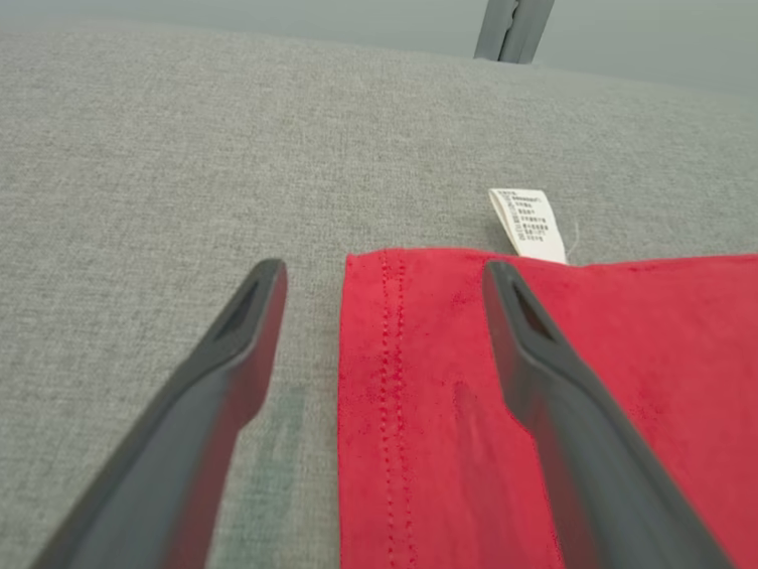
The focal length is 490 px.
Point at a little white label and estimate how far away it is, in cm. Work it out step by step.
Location: (523, 208)
Edge pixels: (513, 188), (547, 260)
Size in the image = √((547 - 513)² + (260 - 188)²) = 80 px
Physical size ≈ 2.9 cm
Depth = focal length · physical size / size in the image = 490 · 2.9 / 80 = 17.8 cm
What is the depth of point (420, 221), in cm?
18.6
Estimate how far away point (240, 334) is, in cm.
8.4
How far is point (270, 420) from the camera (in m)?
0.130
